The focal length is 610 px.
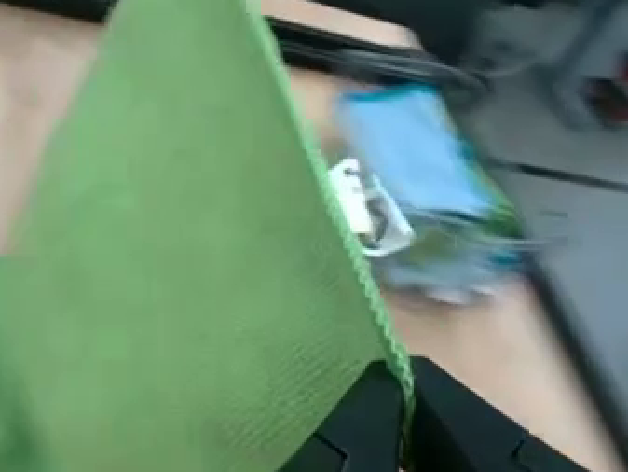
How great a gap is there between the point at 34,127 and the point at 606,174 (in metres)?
2.835

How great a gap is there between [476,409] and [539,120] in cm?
313.0

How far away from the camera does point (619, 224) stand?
102.48 inches

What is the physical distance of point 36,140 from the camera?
522 mm

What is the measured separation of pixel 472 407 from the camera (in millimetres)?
80

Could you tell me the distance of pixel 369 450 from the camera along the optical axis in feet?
0.222

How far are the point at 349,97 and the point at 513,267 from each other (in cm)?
23.7

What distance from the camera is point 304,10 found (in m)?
0.846

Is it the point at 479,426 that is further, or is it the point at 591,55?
the point at 591,55

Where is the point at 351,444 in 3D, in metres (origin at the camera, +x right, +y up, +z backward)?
(0.004, -0.025, -0.070)

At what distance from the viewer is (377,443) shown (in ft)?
0.230

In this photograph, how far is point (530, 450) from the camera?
6.7cm

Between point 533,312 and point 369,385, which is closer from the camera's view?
point 369,385

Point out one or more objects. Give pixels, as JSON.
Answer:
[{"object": "small white tag", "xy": [356, 206]}]

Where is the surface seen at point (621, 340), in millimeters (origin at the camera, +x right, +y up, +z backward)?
(1096, -372, -2082)

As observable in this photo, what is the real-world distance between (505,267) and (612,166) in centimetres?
265.4

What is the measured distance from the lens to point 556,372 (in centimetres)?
55.6

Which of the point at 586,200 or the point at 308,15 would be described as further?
the point at 586,200
